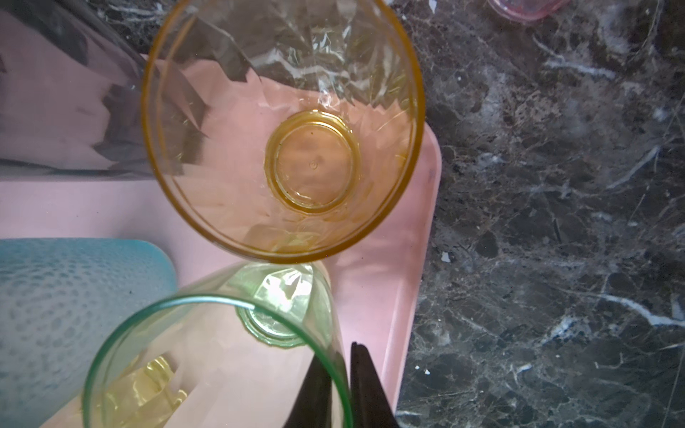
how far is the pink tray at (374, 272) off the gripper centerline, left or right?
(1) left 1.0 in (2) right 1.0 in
2
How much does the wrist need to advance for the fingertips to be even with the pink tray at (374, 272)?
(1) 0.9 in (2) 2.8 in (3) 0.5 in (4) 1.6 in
2
